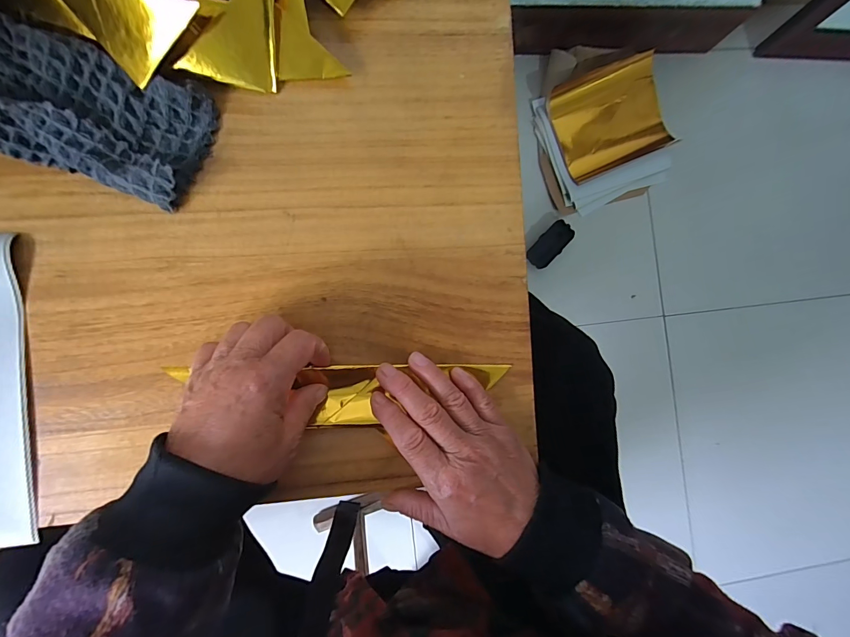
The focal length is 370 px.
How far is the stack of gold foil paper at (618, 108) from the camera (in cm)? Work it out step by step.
Edge pixels: (555, 137), (658, 99)
Physical size ~ 23.3 cm
Size in the image = sqrt((658 - 555)**2 + (137 - 99)**2) = 110 px
Depth = focal length * physical size / size in the image = 370 * 23.3 / 110 = 78.4 cm
